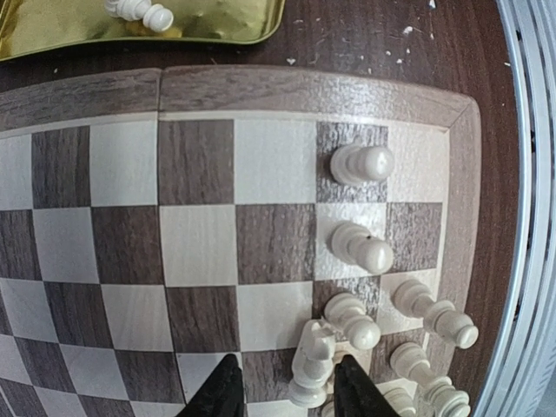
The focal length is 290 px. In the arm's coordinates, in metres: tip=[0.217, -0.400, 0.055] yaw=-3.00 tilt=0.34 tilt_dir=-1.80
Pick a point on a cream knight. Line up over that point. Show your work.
Cream knight: at (314, 358)
Spot straight below the gripper: (282, 339)
Error right in the image ≈ 0.011 m
Error up in the image ≈ -0.002 m
Image right, in the arm's axes = (cos(yaw), sin(yaw)) = (cos(-3.00), sin(-3.00)) = (-0.990, -0.141)
Image up, in the arm's axes = (-sin(yaw), cos(yaw)) = (0.141, -0.990)
Move = error right × image right + error up × image up = 0.011 × (-0.990, -0.141) + (-0.002) × (0.141, -0.990) = (-0.011, 0.000) m
New position = tip + move = (0.217, -0.400) + (-0.011, 0.000) = (0.206, -0.400) m
Distance to move = √((-0.011)² + 0.000²) = 0.011 m
Lined up before moving (within 0.02 m)? 0.011 < 0.02, so yes
